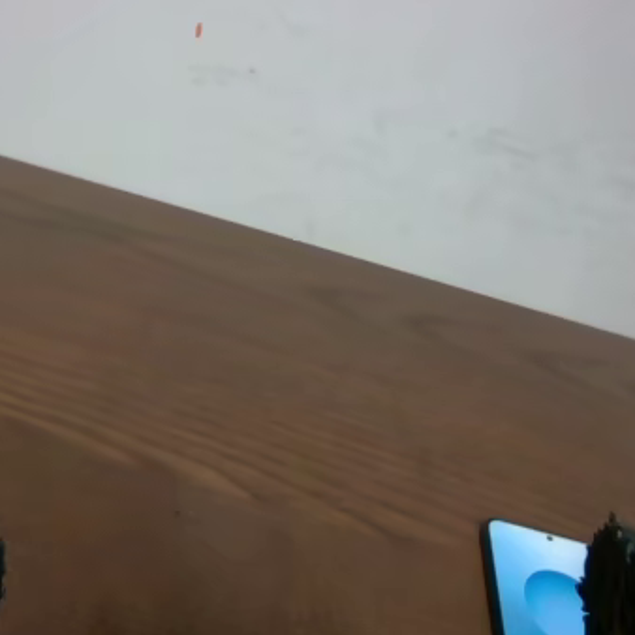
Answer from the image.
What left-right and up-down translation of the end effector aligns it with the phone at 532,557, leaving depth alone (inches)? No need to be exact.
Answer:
right 5 and down 7
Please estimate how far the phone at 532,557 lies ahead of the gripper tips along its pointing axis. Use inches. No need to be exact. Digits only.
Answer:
7
